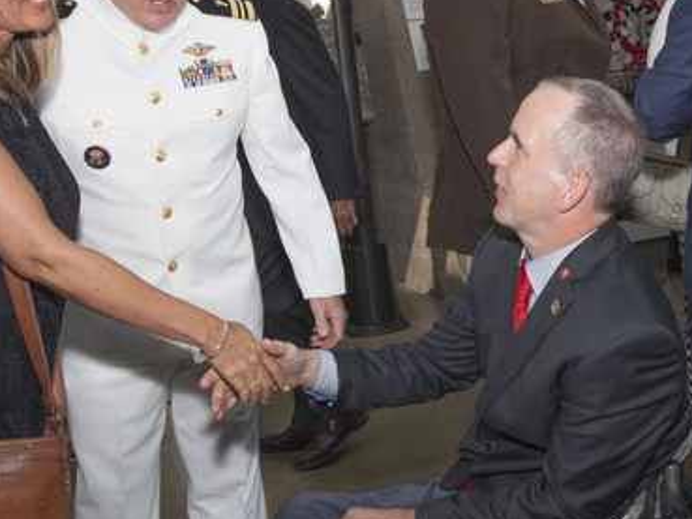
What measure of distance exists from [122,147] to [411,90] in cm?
411

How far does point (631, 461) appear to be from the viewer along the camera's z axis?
1.61 m

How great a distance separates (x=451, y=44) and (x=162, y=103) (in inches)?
45.0

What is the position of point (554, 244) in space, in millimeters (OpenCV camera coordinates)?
(316, -20, 1781)

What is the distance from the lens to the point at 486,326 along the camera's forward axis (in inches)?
74.3

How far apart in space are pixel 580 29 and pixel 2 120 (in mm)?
1860

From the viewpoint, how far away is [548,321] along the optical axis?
1711 millimetres

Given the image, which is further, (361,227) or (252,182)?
(361,227)

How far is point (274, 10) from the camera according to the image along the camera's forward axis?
3623mm

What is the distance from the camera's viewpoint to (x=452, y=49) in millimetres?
3050

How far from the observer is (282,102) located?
2.30m

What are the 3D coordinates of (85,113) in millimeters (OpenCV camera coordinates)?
(-467, -259, 2082)

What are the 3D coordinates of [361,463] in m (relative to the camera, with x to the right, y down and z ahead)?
(0.05, 0.68, 3.76)

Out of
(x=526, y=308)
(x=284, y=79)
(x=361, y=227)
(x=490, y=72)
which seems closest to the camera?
(x=526, y=308)

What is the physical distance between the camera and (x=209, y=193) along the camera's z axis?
220 centimetres

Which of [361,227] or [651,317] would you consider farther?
[361,227]

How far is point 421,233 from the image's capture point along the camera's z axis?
6.17 meters

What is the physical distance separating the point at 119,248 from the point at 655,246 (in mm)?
5576

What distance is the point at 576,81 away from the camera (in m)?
1.83

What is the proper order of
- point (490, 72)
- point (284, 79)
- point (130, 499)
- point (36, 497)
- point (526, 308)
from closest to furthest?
point (36, 497) < point (526, 308) < point (130, 499) < point (490, 72) < point (284, 79)

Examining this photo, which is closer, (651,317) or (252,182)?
(651,317)

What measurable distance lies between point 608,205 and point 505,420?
364mm

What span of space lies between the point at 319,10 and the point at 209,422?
12.0 feet
